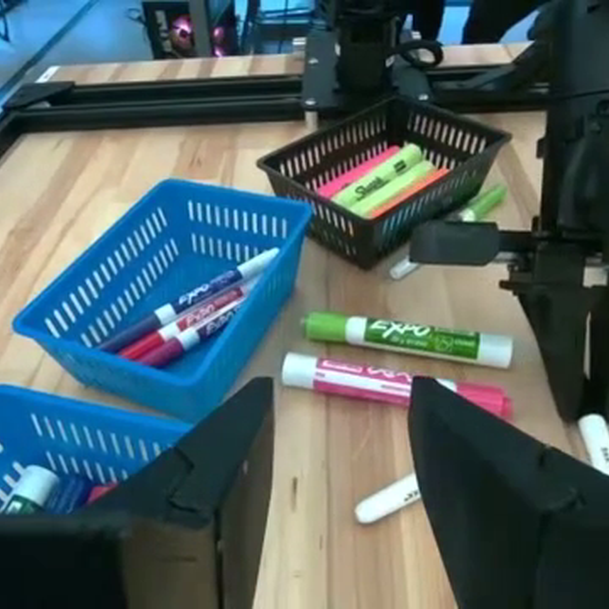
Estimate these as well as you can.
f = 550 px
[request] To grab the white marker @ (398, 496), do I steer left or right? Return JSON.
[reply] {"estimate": "right"}
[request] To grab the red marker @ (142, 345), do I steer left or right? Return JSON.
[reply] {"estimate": "left"}
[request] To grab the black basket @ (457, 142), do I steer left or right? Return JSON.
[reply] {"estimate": "right"}
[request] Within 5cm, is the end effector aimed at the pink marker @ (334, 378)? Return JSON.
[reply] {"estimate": false}
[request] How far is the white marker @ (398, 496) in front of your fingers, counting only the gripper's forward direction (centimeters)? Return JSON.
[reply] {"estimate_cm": 11.4}
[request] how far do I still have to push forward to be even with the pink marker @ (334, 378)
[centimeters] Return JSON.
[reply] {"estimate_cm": 17.0}
